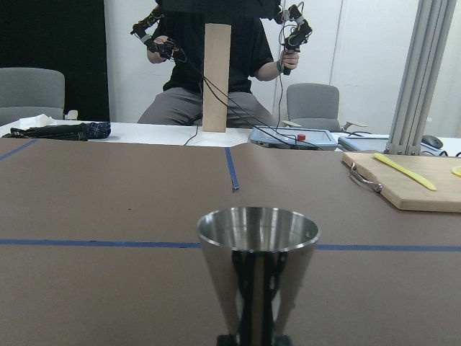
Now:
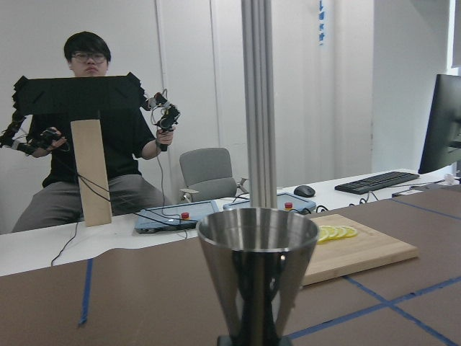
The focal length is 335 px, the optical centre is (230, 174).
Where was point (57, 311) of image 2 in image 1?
[209, 177]
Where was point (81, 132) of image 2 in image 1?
[213, 36]
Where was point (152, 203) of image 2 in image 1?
[264, 123]
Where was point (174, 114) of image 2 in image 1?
[306, 32]
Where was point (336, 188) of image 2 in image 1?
out of view
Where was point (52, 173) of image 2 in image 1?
[172, 79]
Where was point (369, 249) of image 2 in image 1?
out of view
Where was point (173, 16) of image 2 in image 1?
out of view
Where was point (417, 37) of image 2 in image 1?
out of view
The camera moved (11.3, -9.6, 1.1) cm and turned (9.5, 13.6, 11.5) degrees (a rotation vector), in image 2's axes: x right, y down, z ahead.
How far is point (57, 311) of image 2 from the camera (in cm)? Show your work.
Match in image 1: (209, 177)
Lens distortion: small
With the camera's turn undone = (209, 177) rotated by (-9.5, -13.6, -11.5) degrees = (133, 247)
Shift in x = 133 - 57 = 76 px
Pixels from centre = 133 - 230 = -97 px
Depth = (focal length * move right - pixels from centre * move ahead) / shift = (335 * 11.3 - (-97) * 1.1) / 76 = (3785.5 - (-106.7)) / 76 = 3892.2 / 76 = 51.2 cm
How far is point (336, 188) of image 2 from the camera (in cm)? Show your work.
Match in image 1: out of view, so can't triangulate
Estimated depth ~ 151.9 cm
